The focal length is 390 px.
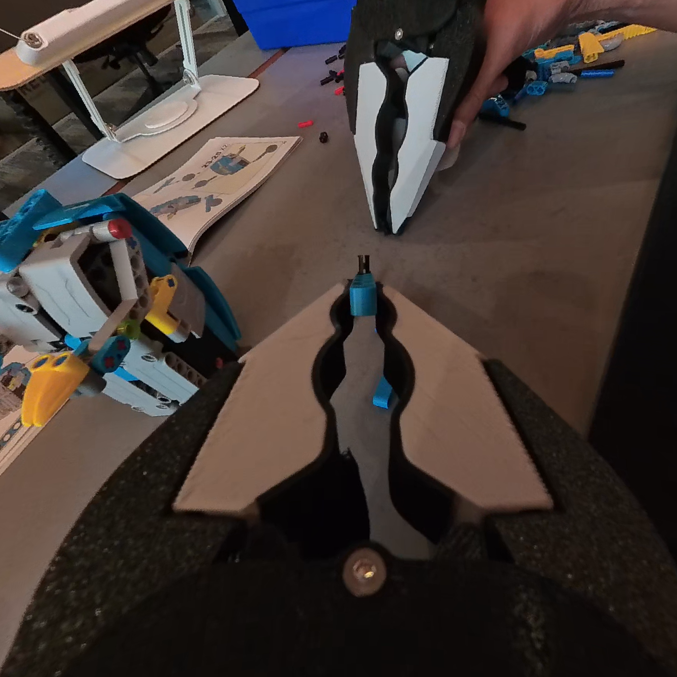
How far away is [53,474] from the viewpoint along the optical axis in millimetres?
245

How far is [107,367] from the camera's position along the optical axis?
14.4cm

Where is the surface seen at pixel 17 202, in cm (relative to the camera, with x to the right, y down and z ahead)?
(-40.9, -17.8, 52.8)

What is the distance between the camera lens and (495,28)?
0.205 m

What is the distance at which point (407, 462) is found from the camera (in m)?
0.071

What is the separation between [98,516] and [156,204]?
1.197 feet

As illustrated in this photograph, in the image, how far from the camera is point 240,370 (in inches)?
3.72

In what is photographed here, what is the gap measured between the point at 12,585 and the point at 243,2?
0.679 m

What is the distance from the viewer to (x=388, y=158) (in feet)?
0.819

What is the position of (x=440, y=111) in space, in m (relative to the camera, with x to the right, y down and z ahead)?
(0.058, -0.129, 0.207)

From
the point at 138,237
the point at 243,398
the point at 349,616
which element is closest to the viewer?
the point at 349,616

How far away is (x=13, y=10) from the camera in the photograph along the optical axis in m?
0.342

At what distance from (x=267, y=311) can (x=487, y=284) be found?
0.142 m

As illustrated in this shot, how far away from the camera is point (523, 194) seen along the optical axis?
245mm

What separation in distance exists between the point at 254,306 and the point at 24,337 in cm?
12.2

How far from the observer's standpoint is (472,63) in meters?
0.192

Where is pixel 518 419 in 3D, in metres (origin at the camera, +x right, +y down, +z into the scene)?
(0.037, 0.016, 0.077)

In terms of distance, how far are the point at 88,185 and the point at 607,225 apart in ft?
1.780

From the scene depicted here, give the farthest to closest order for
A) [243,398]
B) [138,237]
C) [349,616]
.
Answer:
[138,237], [243,398], [349,616]

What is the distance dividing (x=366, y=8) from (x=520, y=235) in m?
0.163

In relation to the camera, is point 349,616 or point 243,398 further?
point 243,398
